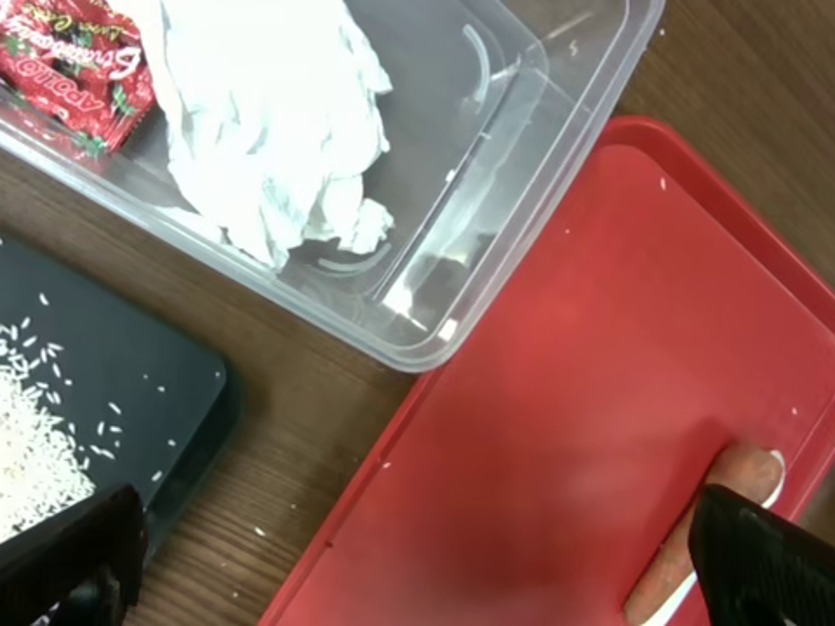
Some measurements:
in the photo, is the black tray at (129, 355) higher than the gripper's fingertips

yes

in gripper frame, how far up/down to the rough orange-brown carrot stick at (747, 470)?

down: 175 millimeters

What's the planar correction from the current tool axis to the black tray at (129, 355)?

left: 143 millimeters and down: 67 millimeters

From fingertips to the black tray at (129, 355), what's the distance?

230 millimeters

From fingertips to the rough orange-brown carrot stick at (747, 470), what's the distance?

342 millimeters

